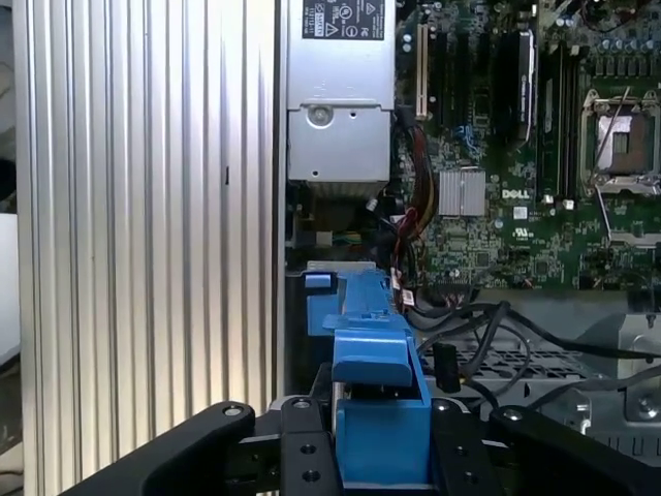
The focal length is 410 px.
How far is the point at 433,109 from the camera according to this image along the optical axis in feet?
1.269

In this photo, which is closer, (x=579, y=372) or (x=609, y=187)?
(x=579, y=372)

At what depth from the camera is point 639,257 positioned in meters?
0.395

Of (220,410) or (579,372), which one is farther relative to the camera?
(579,372)

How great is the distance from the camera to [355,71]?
0.809ft

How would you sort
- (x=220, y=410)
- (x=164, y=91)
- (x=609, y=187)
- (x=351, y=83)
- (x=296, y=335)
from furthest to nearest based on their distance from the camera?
(x=164, y=91) → (x=609, y=187) → (x=296, y=335) → (x=351, y=83) → (x=220, y=410)

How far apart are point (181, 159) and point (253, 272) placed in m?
0.136

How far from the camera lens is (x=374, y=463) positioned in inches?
3.82

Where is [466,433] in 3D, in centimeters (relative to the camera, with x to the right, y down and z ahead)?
(3.2, 4.3, 9.6)

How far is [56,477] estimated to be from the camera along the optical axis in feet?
1.390

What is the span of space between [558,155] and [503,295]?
0.141 m

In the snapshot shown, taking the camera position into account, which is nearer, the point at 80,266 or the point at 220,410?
the point at 220,410

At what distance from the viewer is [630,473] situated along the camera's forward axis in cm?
8.0

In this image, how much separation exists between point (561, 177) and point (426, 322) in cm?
18.6

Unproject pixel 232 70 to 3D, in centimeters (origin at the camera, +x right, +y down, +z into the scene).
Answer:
(-9.8, -18.6, 41.3)

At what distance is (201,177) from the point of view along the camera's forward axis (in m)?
0.417

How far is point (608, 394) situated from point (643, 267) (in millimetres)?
151

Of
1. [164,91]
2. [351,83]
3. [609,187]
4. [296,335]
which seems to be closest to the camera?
[351,83]

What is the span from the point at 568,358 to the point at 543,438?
0.329 meters

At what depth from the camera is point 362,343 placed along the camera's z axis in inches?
4.21

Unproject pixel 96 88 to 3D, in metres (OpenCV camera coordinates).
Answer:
(-0.237, -0.168, 0.410)

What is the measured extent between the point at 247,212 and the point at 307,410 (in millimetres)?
337

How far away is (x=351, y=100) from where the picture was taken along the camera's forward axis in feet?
0.808
